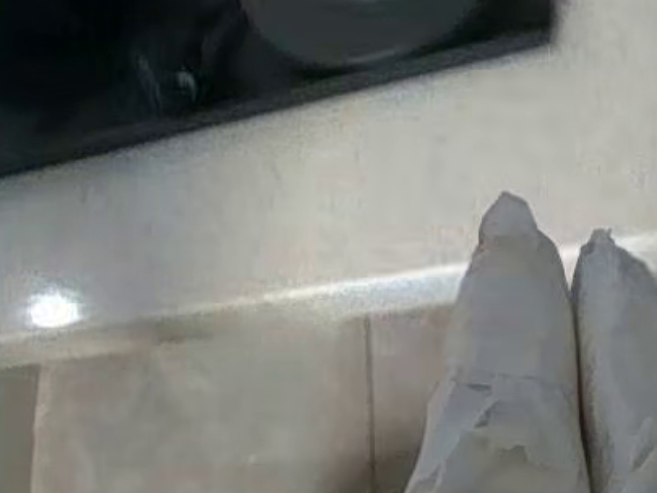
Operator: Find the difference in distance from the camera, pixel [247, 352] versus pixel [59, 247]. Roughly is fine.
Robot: It's 93 centimetres deeper.
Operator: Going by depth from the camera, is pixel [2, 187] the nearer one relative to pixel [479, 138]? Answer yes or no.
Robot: no
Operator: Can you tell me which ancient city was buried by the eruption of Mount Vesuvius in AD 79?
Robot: Pompeii was buried by that eruption, along with nearby towns such as Herculaneum.
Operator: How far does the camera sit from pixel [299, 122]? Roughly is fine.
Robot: Depth: 50 centimetres.
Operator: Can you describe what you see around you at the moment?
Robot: I'm looking down at a pale, speckled surface with a glossy black object at the top left. Beyond the surface's edge are beige tiles, and my two wrapped, greyish-white fingers reach in from the lower right.
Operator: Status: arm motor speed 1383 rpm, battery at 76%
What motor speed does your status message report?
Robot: 1383 rpm
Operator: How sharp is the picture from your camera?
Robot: The picture is rather soft and blurry, with little fine detail.
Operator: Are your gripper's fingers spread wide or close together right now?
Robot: Close together, nearly closed
